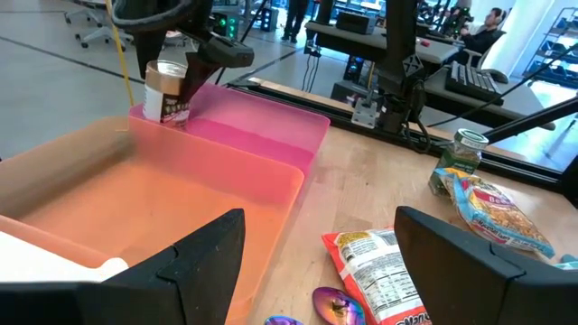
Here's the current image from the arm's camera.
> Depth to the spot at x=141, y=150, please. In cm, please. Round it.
Close to 39 centimetres.
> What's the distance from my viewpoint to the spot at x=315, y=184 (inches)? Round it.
It's 17 inches away.
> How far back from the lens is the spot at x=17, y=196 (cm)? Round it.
Approximately 27 centimetres.
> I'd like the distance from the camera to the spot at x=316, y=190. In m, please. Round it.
0.43 metres or so.
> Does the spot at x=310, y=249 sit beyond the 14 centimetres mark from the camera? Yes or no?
Yes
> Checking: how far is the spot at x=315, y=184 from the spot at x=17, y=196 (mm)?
~339 millimetres
